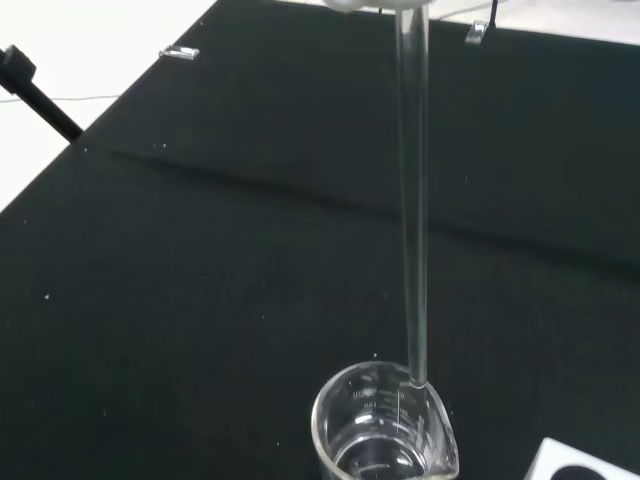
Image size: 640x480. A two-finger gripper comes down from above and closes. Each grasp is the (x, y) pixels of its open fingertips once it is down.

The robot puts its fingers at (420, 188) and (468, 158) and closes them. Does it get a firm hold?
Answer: No

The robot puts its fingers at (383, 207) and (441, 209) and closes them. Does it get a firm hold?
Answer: Yes

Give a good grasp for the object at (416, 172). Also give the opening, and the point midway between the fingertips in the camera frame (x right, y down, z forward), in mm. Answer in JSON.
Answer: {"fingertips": [[388, 204], [436, 204]], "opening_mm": 36, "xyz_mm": [68, -28, 466]}

